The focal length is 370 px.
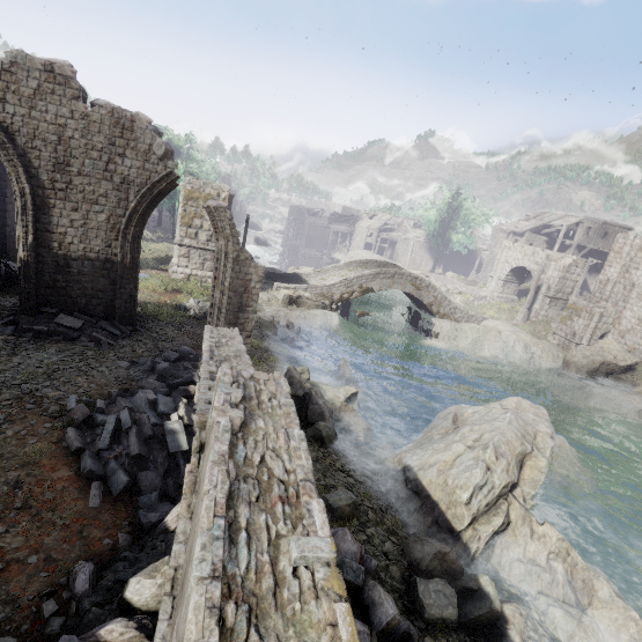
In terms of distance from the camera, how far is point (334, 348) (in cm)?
2350

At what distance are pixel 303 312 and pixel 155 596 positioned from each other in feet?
70.3

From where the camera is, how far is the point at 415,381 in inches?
872

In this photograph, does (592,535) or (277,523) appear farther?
(592,535)

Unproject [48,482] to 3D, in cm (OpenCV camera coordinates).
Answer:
(-444, 264, 599)

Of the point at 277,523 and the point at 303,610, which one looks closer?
the point at 303,610

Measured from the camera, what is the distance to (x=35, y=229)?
11.1m

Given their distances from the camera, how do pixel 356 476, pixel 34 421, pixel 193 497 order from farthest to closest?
pixel 356 476 > pixel 34 421 > pixel 193 497

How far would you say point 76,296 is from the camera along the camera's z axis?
12.2m

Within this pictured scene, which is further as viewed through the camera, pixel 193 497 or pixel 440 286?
pixel 440 286

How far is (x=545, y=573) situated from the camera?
868cm

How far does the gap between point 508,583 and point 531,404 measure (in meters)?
6.63

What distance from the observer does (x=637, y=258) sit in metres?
27.5

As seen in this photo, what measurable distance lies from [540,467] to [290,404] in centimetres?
943

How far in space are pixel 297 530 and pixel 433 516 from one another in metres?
7.63

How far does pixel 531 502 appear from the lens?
42.0 feet

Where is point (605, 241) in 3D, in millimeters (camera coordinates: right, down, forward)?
(31946, -8929, 41786)

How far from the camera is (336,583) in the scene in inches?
84.9

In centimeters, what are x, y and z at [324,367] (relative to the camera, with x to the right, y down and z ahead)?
(19, 243, 1932)

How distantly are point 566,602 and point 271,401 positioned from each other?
28.5 ft

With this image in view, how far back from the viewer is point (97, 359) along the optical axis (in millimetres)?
10615

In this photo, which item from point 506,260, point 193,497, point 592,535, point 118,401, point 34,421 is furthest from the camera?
point 506,260

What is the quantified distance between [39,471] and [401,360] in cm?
2137
